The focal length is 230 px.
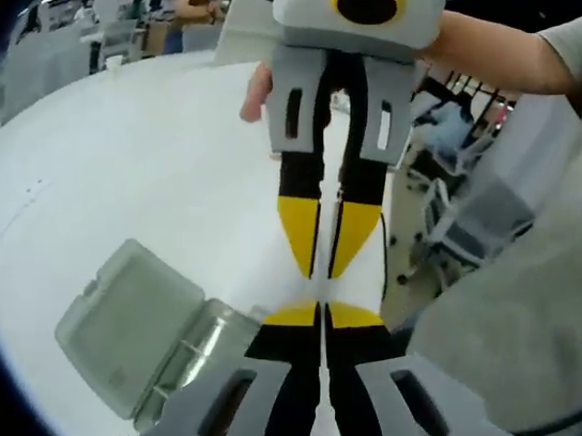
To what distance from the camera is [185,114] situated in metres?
0.466

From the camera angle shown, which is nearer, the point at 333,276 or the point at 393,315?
the point at 333,276

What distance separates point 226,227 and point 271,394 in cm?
27.4

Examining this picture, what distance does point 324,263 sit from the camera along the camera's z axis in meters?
0.315

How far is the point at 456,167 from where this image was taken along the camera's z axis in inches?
68.41

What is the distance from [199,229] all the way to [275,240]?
0.349 feet

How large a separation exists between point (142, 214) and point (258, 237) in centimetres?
17.2

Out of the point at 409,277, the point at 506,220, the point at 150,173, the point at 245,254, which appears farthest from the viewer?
the point at 409,277

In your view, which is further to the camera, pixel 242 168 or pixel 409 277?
pixel 409 277

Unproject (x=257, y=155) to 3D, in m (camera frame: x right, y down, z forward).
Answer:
(-0.068, -0.122, 0.436)

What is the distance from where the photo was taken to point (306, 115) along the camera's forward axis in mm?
104

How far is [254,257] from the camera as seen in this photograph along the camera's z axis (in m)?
0.289

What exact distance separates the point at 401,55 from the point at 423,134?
2.629m

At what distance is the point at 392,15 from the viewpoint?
54 millimetres

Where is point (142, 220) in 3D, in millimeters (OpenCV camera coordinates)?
(-205, 7, 265)

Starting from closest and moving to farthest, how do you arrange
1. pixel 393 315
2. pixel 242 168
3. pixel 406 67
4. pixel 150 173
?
pixel 406 67
pixel 150 173
pixel 242 168
pixel 393 315

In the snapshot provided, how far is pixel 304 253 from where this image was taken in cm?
11.9

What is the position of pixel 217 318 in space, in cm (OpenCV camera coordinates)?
(-7.4, 10.0, 20.2)

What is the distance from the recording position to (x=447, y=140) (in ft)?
5.875

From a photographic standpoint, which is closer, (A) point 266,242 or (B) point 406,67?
(B) point 406,67

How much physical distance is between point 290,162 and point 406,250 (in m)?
1.651

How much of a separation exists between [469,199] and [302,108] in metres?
1.178

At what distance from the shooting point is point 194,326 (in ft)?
0.576
